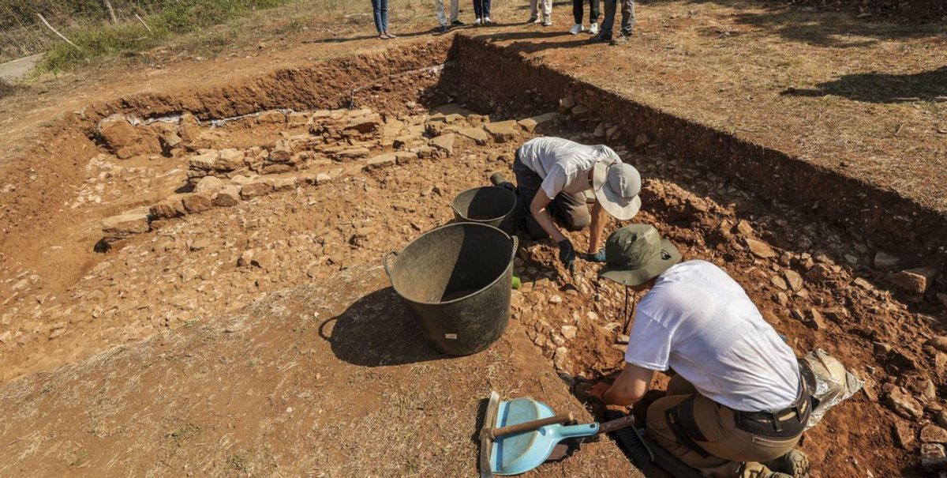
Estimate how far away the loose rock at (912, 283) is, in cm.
319.7
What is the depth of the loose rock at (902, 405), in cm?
273.6
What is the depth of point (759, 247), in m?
3.826
